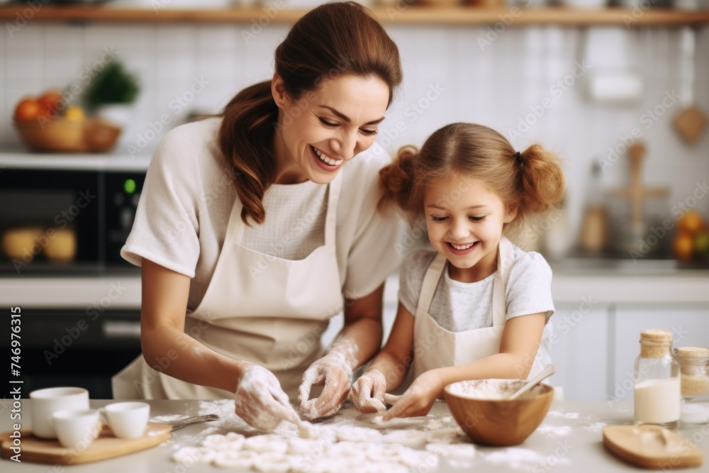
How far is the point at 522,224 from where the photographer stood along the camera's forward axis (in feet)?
5.15

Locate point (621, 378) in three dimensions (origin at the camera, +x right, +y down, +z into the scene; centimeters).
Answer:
(96, 51, 252)

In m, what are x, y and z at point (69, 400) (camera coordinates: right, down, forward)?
(-0.43, 0.25, 1.05)

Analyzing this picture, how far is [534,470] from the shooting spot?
0.98 m

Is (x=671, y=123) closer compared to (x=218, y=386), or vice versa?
(x=218, y=386)

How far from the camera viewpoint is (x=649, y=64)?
10.2ft

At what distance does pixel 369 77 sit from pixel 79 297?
5.37 ft

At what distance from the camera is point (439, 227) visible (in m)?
1.42

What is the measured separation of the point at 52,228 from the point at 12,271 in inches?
8.1

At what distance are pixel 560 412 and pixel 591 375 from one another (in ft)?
4.45

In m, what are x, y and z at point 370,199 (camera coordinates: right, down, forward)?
(0.04, -0.08, 1.61)

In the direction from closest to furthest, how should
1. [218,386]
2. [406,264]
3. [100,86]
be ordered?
[218,386], [406,264], [100,86]

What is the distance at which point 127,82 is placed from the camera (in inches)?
115

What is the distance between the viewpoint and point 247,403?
1.14 m

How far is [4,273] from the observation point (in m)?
2.55

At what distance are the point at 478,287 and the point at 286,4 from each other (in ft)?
6.26

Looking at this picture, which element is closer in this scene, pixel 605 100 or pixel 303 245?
pixel 303 245

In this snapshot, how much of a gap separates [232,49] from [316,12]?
1.75m

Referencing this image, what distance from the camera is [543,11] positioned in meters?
2.88

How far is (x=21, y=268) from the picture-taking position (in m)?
2.56

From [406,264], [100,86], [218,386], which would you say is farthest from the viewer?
[100,86]

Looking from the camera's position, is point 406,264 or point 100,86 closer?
point 406,264

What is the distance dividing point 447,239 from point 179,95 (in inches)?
78.0
